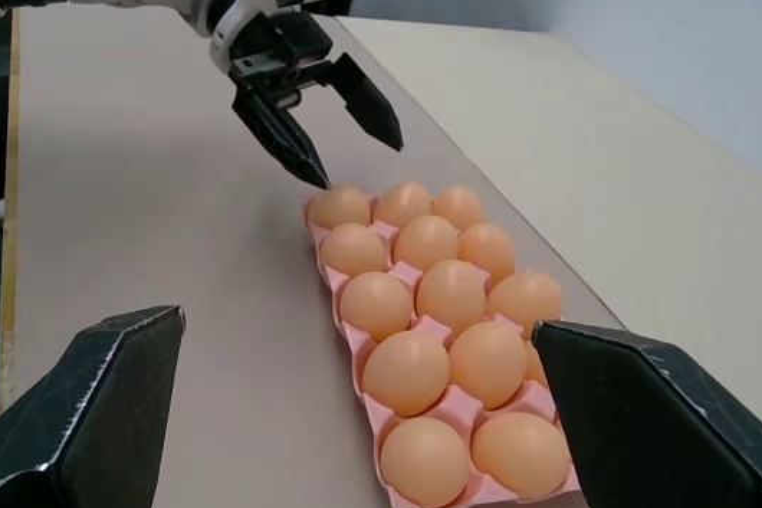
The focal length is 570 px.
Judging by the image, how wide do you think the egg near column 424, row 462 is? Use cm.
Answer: approximately 3.8 cm
